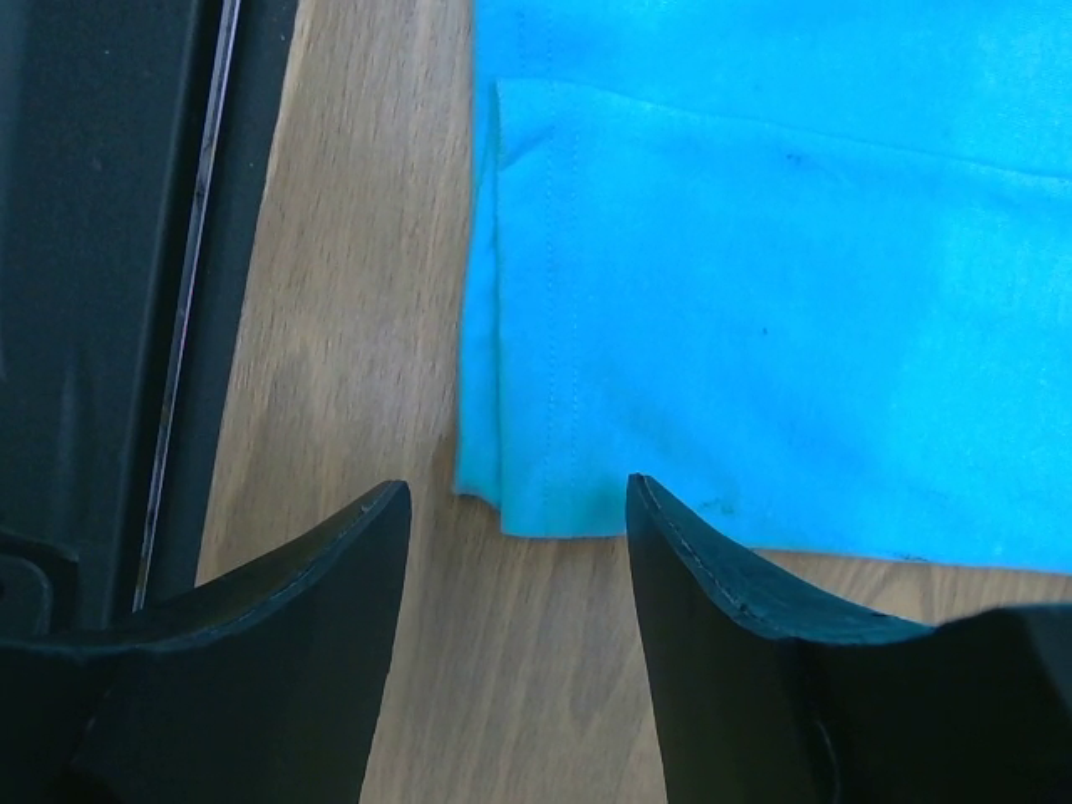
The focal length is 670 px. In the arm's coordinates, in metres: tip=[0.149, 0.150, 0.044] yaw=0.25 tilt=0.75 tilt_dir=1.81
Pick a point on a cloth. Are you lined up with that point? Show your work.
Cloth: at (767, 283)
Where the gripper would land, going straight down: (518, 474)
Gap right in the picture ~ 0.062 m
Gap up in the picture ~ 0.046 m
Picture right, in the arm's axes = (cos(yaw), sin(yaw)) = (cos(0.25), sin(0.25)) = (0.969, 0.247)
Picture up, in the arm's axes = (-sin(yaw), cos(yaw)) = (-0.247, 0.969)
Move = gap right * picture right + gap up * picture up = 0.062 * (0.969, 0.247) + 0.046 * (-0.247, 0.969) = (0.049, 0.060) m
Target = tip + move = (0.149, 0.150) + (0.049, 0.060) = (0.198, 0.210) m
Distance to move = sqrt(0.049**2 + 0.060**2) = 0.077 m
Lined up (within 0.02 m)? 0.077 >= 0.02, so no
